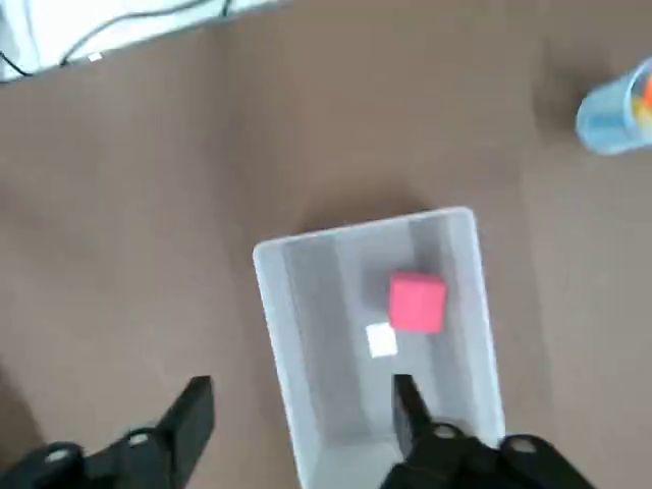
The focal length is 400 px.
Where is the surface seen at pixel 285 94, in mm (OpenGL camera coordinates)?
(-53, 195, -505)

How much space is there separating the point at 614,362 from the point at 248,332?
483mm

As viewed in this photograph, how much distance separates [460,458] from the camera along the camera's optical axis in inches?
3.63

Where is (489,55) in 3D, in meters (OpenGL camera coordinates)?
(0.197, 0.232, -0.475)

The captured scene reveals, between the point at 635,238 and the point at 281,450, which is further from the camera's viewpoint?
the point at 281,450

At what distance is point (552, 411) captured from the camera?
20.41 inches

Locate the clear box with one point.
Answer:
(290, 331)

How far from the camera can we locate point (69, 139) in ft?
1.77

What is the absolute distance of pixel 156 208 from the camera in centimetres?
54.0

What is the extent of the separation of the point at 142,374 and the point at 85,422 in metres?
0.13

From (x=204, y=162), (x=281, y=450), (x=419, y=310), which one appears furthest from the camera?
(x=281, y=450)

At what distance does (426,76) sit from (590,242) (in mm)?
291

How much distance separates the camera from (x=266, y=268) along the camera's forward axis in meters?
0.46

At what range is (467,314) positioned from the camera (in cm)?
48.5

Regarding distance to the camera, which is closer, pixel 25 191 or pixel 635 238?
pixel 635 238

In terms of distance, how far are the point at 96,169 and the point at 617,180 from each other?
2.225ft

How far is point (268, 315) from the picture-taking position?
447mm

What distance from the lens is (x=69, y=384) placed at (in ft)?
1.93
